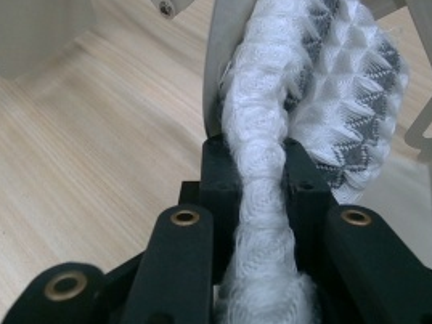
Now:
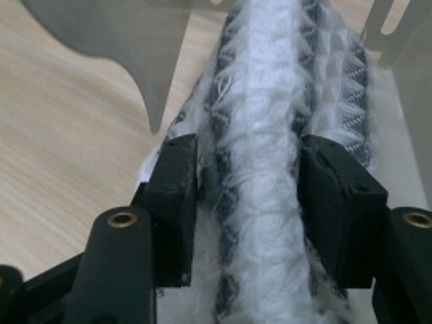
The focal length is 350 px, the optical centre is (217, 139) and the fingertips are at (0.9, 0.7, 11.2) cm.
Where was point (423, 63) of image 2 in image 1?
out of view
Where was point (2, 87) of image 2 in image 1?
[106, 120]
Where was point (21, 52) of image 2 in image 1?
[124, 94]
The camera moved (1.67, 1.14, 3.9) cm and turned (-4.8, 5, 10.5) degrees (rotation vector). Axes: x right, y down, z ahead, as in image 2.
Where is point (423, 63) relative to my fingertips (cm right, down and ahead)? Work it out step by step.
In image 1: out of view, so can't triangulate
Estimated depth ≈ 15.9 cm
Right of the camera = (x − centre x) × depth ÷ focal length = (423 − 217) × 15.9 ÷ 350 = 9.4 cm
Down from the camera = (y − centre y) × depth ÷ focal length = (63 − 139) × 15.9 ÷ 350 = -3.5 cm
Offset = (right, down, depth) − fingertips = (9.4, -3.5, 15.9) − (0.9, 0.7, 11.2) = (8.5, -4.2, 4.7) cm
Would the fingertips close on that exact spot? no
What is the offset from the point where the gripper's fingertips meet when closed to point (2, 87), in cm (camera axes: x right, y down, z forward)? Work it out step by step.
In image 1: (106, 120)
Lens distortion: small
Corrected for the turn = (106, 120) rotated by (4.8, -5, -10.5) degrees = (66, 114)
Parallax in x = 66 − 2 = 64 px
Pixels from centre = 66 − 217 = -151 px
Depth = (focal length × move right − pixels from centre × move ahead) ÷ parallax = (350 × 1.67 − (-151) × 3.9) ÷ 64 = (584.5 − (-588.9)) ÷ 64 = 1173.4 ÷ 64 = 18.3 cm
Right of the camera ≈ -11.4 cm
Down from the camera ≈ -2.7 cm
Offset = (right, down, depth) − fingertips = (-11.4, -2.7, 18.3) − (0.9, 0.7, 11.2) = (-12.3, -3.4, 7.1) cm
Would the fingertips close on that exact spot? no
